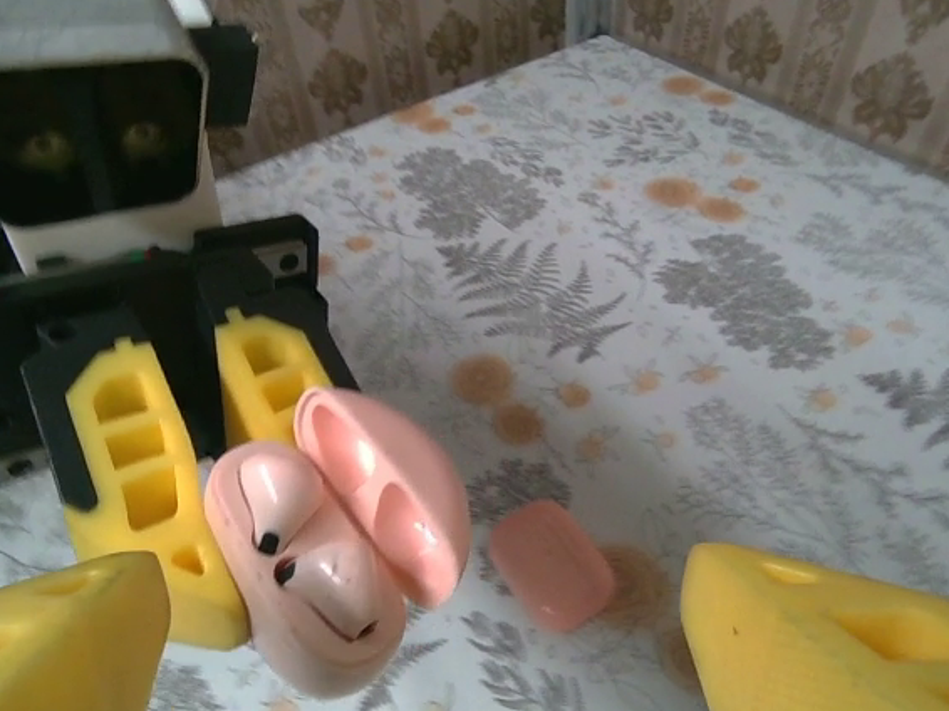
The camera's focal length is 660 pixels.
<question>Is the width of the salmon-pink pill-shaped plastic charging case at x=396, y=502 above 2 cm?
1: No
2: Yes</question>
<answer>2</answer>
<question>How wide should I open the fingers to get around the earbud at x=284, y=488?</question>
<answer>1.3 cm.</answer>
